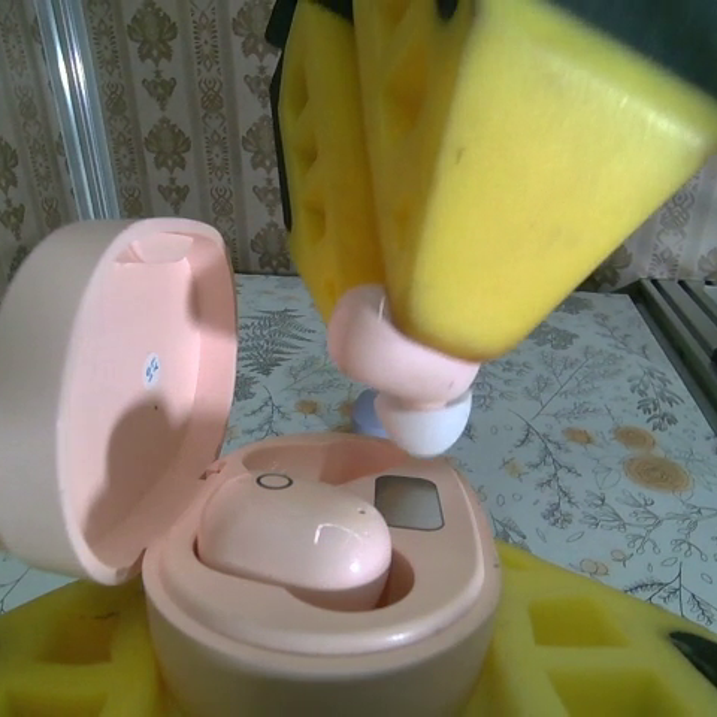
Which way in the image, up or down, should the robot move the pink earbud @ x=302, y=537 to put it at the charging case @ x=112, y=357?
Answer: up
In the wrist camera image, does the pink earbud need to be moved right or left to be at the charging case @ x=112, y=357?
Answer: left
